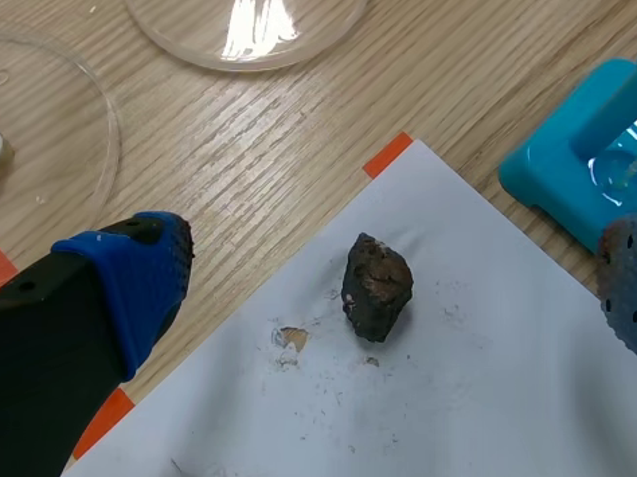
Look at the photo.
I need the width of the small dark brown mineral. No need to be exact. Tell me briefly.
2cm or so.
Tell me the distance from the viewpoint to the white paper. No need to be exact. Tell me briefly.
15cm from the camera.
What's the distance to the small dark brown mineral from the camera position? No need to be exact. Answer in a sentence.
It's 14cm away.
